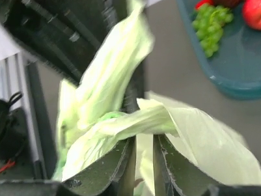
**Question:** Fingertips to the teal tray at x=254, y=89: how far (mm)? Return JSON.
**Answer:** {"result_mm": 290}

